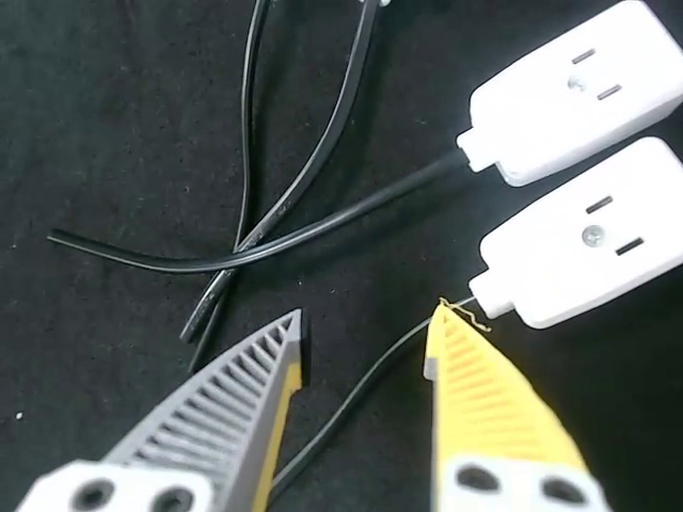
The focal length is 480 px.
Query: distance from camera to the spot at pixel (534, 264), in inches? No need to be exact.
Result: 5 in.
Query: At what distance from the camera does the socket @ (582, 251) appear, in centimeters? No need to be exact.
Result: 12 cm.
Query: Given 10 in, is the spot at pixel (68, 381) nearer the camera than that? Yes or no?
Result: Yes.
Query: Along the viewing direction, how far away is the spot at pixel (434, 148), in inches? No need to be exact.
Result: 6 in.
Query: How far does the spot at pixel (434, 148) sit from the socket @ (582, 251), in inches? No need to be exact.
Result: 2 in.
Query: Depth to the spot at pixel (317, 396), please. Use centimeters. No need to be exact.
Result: 15 cm.
